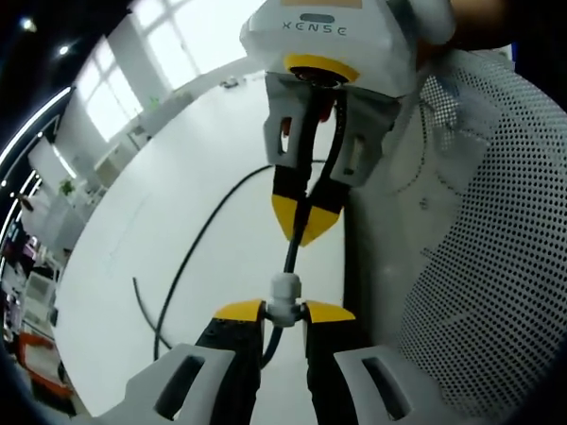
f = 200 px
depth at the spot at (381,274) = 8 in
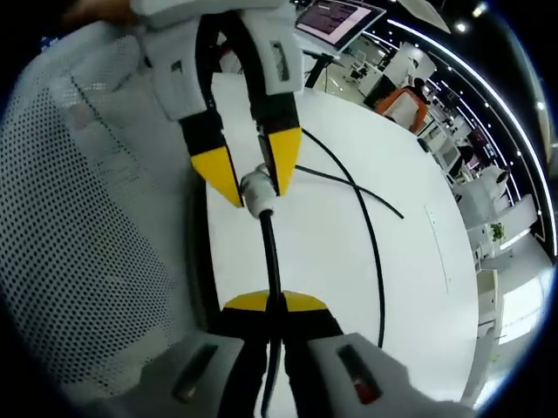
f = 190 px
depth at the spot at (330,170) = 13 in
